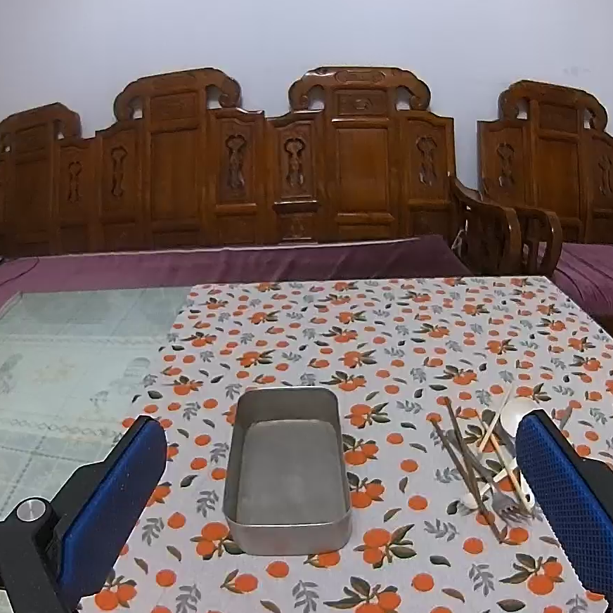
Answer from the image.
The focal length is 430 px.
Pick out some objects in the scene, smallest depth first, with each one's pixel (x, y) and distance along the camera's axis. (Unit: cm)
metal fork: [506, 506], 41.0 cm
gray metal tray: [287, 493], 43.8 cm

